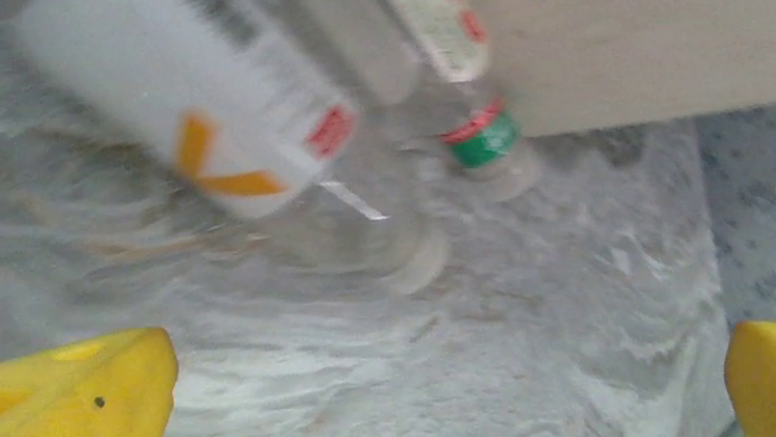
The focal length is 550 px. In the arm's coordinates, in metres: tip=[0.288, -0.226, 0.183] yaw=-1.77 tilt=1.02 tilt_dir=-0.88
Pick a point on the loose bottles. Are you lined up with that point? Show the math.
Loose bottles: pixel (195, 100)
Spot straight below the gripper: (131, 328)
Error right in the picture ≈ -0.008 m (as if seen from straight overhead; perspective puts the point's pixel right of the landing spot)
Error up in the picture ≈ 0.074 m
Picture right, in the arm's axes = (cos(yaw), sin(yaw)) = (cos(-1.77), sin(-1.77)) = (-0.198, -0.980)
Picture up, in the arm's axes = (-sin(yaw), cos(yaw)) = (0.980, -0.198)
Move = error right * picture right + error up * picture up = -0.008 * (-0.198, -0.980) + 0.074 * (0.980, -0.198) = (0.074, -0.007) m
Goal = tip + move = (0.288, -0.226) + (0.074, -0.007) = (0.362, -0.233) m
Distance to move = sqrt(0.074^2 + (-0.007)^2) = 0.074 m
Lined up (within 0.02 m)? 0.074 >= 0.02, so no
